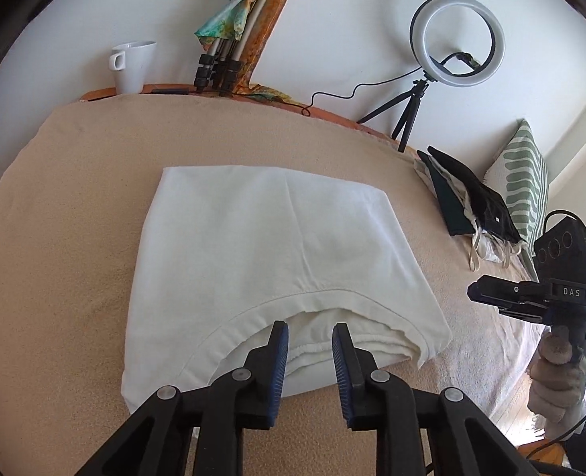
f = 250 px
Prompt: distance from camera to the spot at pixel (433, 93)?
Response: about 50.8 cm

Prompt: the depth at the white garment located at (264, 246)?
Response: about 17.2 cm

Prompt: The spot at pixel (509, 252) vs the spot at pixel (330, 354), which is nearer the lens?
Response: the spot at pixel (330, 354)

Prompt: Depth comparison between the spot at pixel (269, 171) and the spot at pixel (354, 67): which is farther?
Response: the spot at pixel (354, 67)

